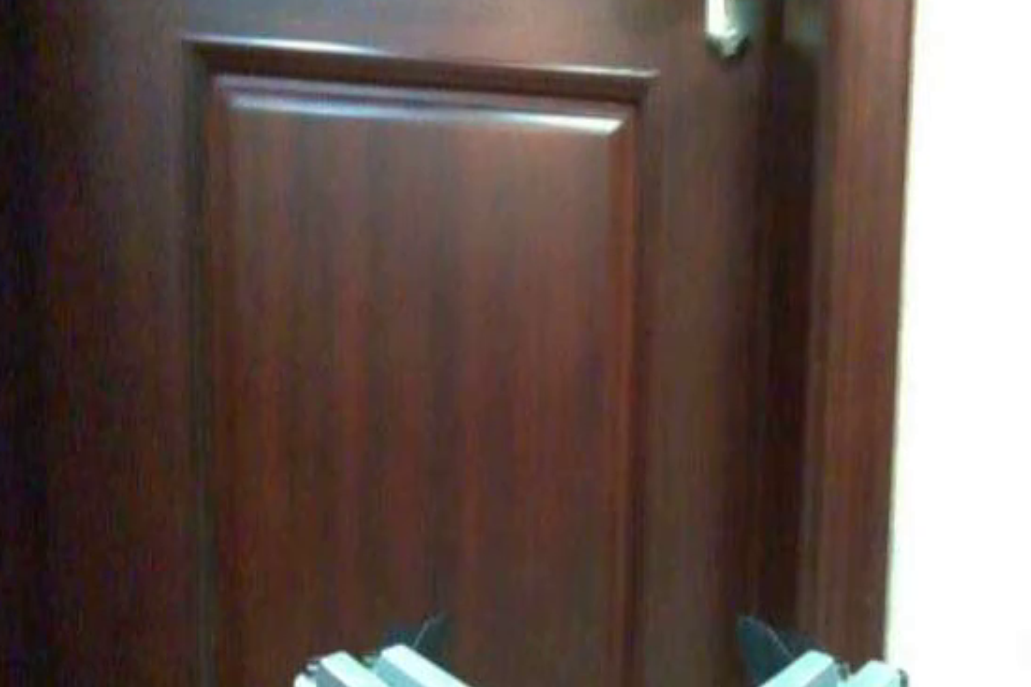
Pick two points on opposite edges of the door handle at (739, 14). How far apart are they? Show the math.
Physical size ≈ 5.1 cm
Opposite edges: (706, 14), (758, 14)
Size in the image = 758 − 706 = 52 px
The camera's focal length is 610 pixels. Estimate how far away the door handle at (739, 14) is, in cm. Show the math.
Distance = focal length × physical size / size in the image = 610 × 5.1 / 52 = 59.8 cm
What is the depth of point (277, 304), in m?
0.568
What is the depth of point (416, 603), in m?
0.604
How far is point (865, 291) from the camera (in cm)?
51.0
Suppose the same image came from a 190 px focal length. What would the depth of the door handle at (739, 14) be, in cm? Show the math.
Distance = focal length × physical size / size in the image = 190 × 5.1 / 52 = 18.6 cm
